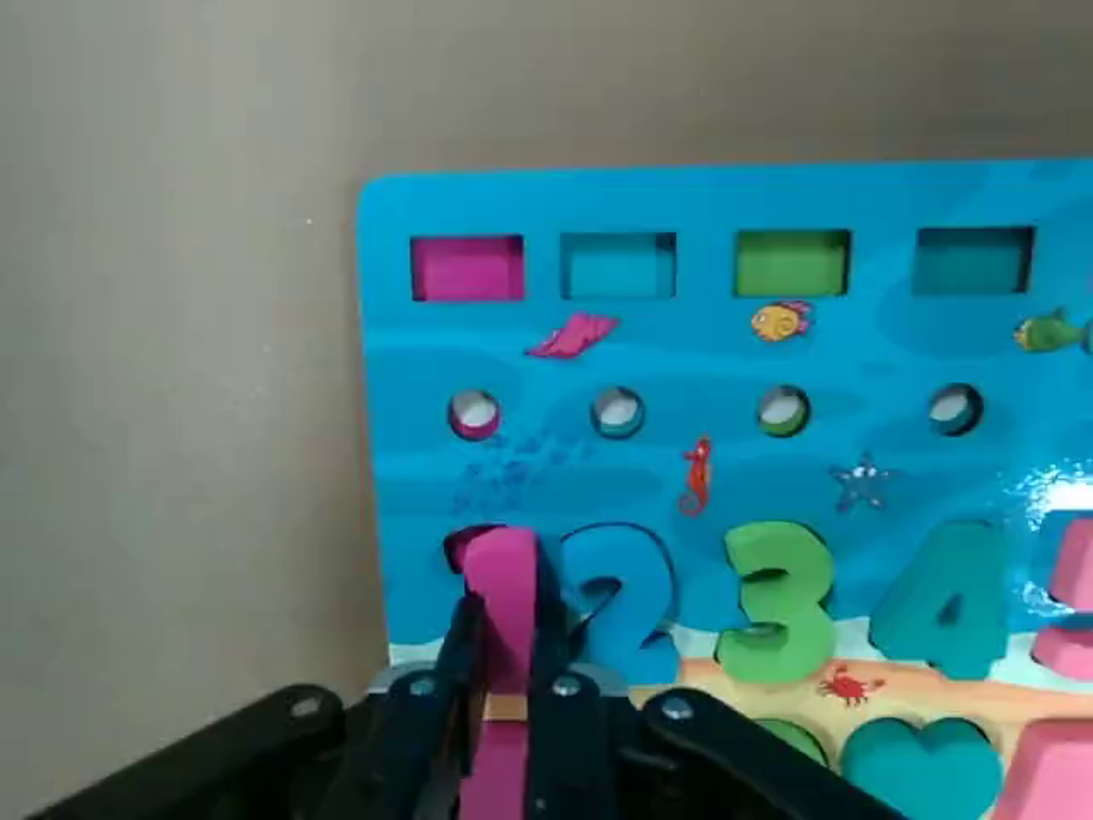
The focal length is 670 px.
The pink block at [472, 269] is approximately 0.5 inches in width.
From one end to the other, the pink block at [472, 269] is roughly 0.9 inches.
The pink block at [472, 269] appears at a camera distance of 5.6 inches.
